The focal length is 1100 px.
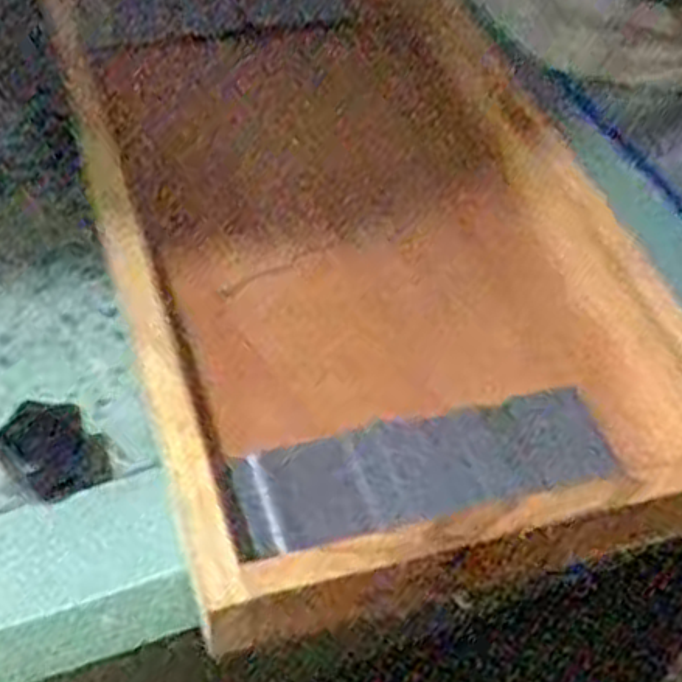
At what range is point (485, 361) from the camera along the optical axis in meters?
0.440

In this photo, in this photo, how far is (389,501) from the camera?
370 millimetres

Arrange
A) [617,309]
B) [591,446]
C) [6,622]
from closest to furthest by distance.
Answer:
1. [6,622]
2. [591,446]
3. [617,309]

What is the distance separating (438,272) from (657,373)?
11.0cm

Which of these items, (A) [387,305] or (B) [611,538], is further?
(A) [387,305]

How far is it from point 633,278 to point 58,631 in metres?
0.245

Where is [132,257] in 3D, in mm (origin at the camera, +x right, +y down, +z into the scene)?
(-77, -31, 411)

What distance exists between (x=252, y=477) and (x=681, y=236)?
243 mm

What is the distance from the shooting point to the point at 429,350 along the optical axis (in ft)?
1.453

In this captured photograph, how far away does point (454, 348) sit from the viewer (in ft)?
1.458

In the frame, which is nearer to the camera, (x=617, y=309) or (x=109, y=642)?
(x=109, y=642)

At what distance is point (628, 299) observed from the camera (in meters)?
0.420

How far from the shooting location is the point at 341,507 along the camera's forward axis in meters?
0.368

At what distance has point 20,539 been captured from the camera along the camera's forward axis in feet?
1.172

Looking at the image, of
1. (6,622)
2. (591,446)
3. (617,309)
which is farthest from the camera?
(617,309)

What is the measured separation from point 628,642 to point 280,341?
175mm

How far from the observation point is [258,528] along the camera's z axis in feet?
1.162

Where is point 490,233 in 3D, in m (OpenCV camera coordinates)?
(0.063, -0.045, 0.465)

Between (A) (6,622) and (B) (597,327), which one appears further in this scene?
(B) (597,327)

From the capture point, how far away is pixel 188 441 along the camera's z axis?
0.348 metres

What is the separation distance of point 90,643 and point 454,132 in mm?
270

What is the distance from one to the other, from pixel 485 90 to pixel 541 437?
195 mm

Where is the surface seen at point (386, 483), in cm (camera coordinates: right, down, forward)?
(1.5, 4.9, 37.4)
